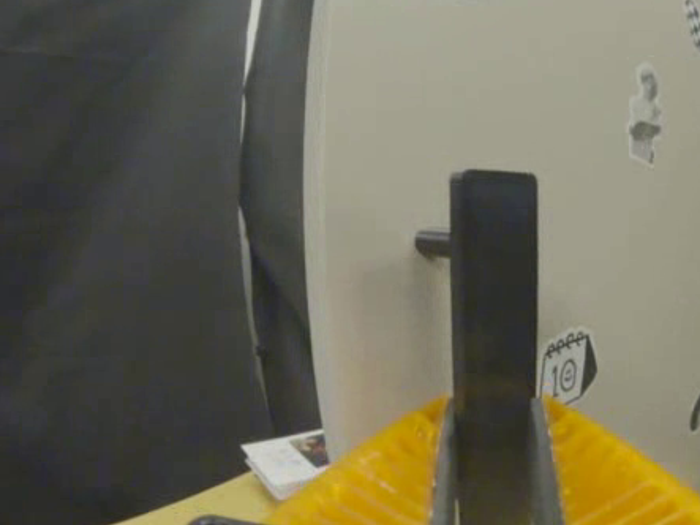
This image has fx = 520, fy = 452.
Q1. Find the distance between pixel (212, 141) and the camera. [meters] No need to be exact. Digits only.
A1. 1.2

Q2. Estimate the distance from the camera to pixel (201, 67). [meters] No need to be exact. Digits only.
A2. 1.2

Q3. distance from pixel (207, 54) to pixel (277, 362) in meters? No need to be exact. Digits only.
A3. 0.9

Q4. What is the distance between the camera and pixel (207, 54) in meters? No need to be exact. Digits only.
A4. 1.2

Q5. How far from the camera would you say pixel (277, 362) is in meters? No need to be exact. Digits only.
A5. 1.3

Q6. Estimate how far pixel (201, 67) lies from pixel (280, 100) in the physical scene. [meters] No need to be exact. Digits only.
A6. 0.2

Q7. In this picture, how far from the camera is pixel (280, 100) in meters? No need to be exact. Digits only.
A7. 1.2

